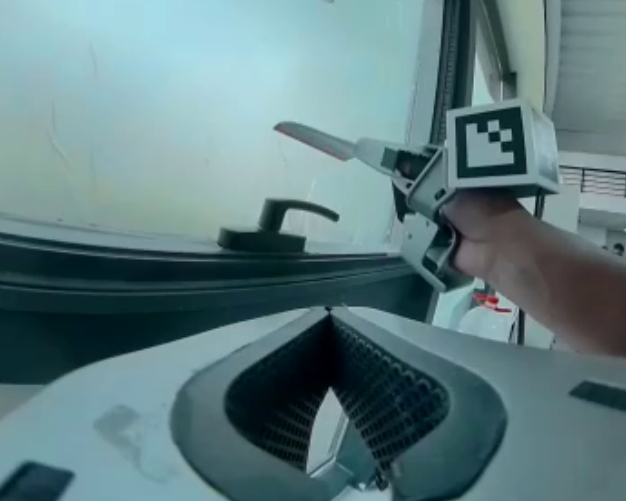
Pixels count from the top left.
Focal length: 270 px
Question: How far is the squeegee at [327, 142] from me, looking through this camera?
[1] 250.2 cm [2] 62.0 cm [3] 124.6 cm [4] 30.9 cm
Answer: 4

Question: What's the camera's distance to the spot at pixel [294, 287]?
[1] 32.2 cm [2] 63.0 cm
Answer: 1

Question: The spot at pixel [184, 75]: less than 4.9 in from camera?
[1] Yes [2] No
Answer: 2

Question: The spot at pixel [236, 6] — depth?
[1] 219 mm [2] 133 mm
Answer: 1

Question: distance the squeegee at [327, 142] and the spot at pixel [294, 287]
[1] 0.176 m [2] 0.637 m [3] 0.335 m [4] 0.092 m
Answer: 1

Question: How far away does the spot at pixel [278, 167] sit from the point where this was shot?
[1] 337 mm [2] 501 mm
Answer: 1

